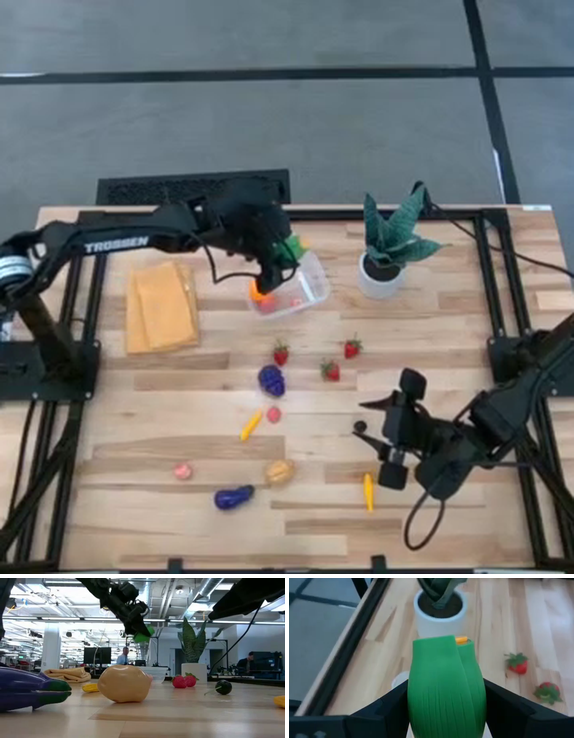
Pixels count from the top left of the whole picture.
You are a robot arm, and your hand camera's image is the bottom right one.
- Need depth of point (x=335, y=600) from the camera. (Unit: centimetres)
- About 146.9 cm.
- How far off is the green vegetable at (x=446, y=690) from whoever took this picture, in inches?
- About 2.9 in.
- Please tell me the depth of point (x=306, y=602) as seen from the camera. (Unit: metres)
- About 1.448 m.
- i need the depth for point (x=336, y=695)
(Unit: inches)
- About 10.2 in.
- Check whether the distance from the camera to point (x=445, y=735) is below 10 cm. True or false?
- True.
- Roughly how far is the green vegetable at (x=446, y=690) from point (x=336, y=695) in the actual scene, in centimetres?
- About 25.7 cm.
